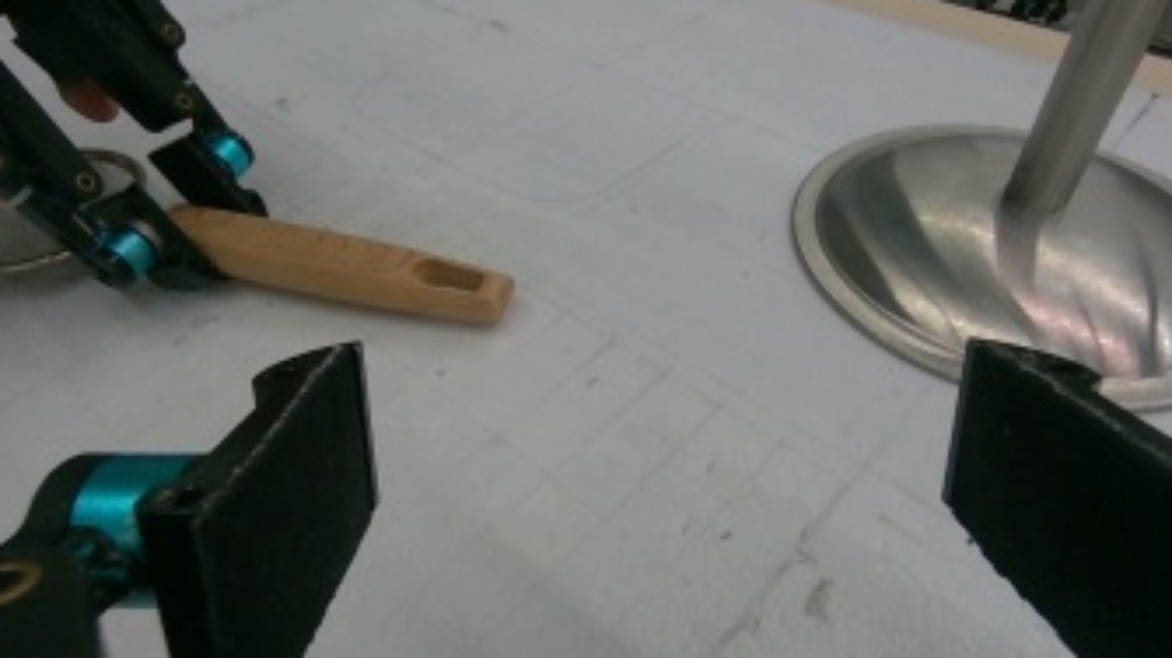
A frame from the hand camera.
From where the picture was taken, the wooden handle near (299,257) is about 23.7 cm away.
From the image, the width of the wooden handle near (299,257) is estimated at 2.1 cm.
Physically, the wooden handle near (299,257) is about 10.5 cm in length.
